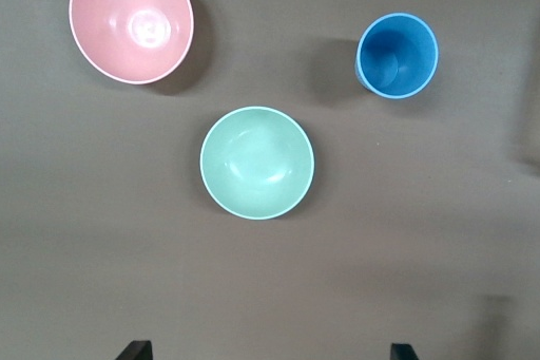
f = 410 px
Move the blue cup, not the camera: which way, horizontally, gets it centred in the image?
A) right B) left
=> B
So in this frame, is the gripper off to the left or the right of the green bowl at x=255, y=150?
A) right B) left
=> A
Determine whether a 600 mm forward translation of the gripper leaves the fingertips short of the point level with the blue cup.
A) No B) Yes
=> A
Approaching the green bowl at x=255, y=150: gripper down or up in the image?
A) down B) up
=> B
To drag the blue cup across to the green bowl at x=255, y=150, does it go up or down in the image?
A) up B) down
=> B
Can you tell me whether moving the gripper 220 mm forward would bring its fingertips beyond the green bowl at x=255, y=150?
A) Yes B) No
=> B
